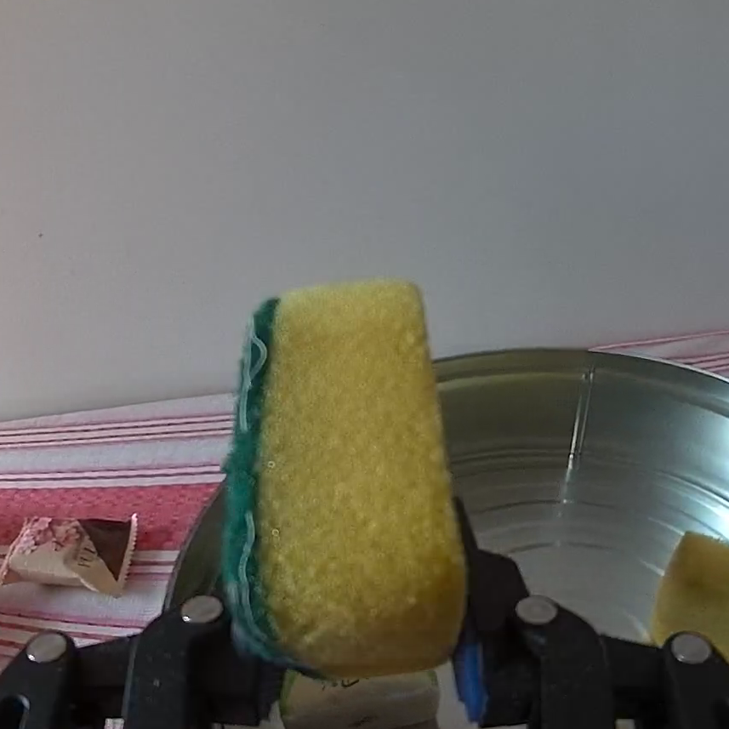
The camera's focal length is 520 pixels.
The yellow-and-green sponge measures 33 millimeters across.
